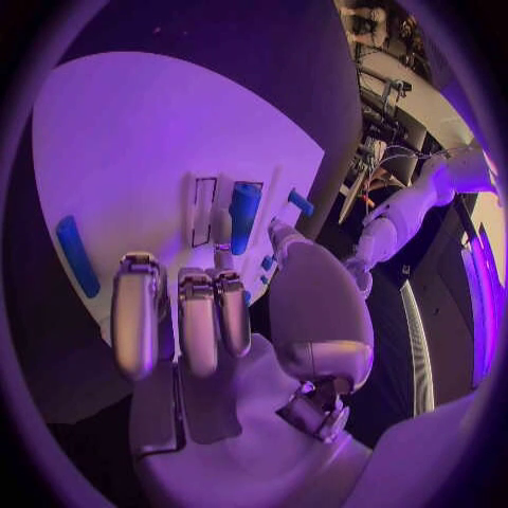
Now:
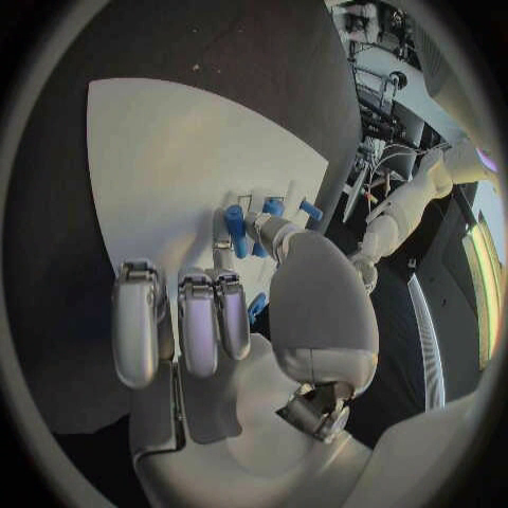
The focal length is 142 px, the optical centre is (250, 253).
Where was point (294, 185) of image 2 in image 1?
[281, 171]
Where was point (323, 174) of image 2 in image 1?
[318, 164]
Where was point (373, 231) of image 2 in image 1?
[369, 234]
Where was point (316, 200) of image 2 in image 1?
[309, 194]
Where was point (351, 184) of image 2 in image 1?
[349, 186]
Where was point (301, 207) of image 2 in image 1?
[290, 200]
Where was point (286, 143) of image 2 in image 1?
[271, 119]
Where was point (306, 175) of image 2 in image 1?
[297, 163]
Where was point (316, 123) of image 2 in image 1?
[311, 105]
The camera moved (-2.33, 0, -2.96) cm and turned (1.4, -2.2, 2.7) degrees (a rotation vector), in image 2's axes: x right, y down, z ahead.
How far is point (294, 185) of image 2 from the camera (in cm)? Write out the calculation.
Match in image 1: (281, 171)
Lens distortion: too large to triangulate
Estimated depth ≈ 21.9 cm
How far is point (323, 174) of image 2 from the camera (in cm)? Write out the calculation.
Match in image 1: (318, 164)
Lens distortion: too large to triangulate
Estimated depth ≈ 29.4 cm
